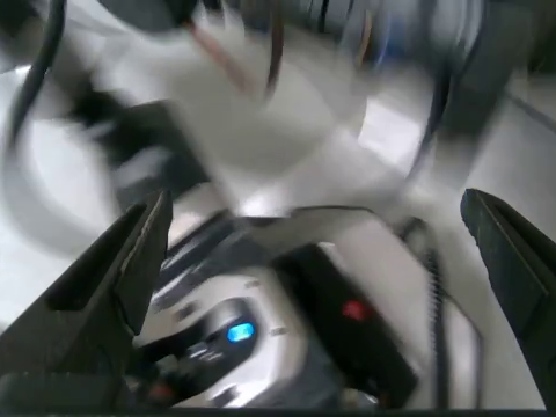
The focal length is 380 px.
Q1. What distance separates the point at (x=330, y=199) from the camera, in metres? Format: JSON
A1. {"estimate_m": 0.953}

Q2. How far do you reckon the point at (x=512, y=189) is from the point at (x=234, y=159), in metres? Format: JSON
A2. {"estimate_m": 0.633}

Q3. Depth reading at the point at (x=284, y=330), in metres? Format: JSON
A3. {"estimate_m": 0.521}

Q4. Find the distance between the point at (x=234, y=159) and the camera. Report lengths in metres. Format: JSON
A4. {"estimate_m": 0.949}

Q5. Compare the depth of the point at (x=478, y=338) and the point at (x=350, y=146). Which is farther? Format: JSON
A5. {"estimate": "point at (x=350, y=146)"}

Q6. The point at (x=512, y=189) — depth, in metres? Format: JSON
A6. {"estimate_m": 0.776}

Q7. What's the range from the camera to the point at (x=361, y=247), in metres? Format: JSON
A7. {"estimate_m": 0.750}

